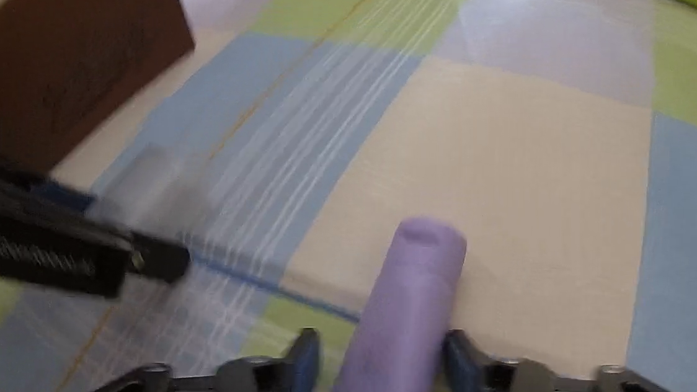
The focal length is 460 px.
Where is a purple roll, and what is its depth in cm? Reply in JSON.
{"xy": [394, 366], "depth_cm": 11.8}
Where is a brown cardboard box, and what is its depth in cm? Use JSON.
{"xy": [46, 41], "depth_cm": 21.1}
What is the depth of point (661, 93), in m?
0.255
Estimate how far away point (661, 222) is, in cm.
19.9
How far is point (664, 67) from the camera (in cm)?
27.1
